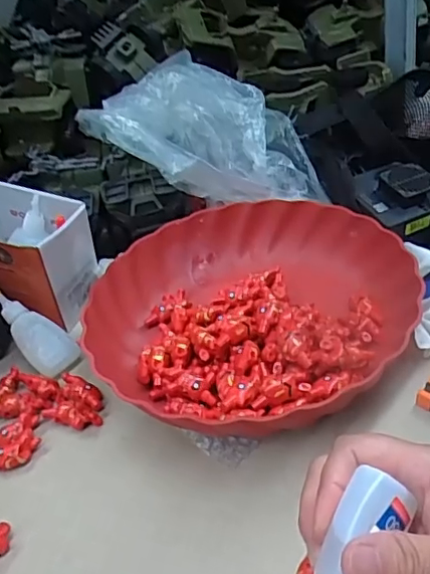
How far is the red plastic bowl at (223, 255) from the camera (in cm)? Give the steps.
Edge pixels: (81, 318), (420, 318)
Real span ≈ 26.5 cm
Span in the image = 420 − 81 = 339 px
Focal length ≈ 570 px
Depth = focal length × real span ÷ span in the image = 570 × 26.5 ÷ 339 = 44.6 cm
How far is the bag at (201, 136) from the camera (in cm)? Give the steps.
Edge pixels: (118, 92), (328, 202)
Real span ≈ 22.0 cm
Span in the image = √((328 − 118)² + (202 − 92)²) = 237 px
Depth = focal length × real span ÷ span in the image = 570 × 22.0 ÷ 237 = 52.9 cm
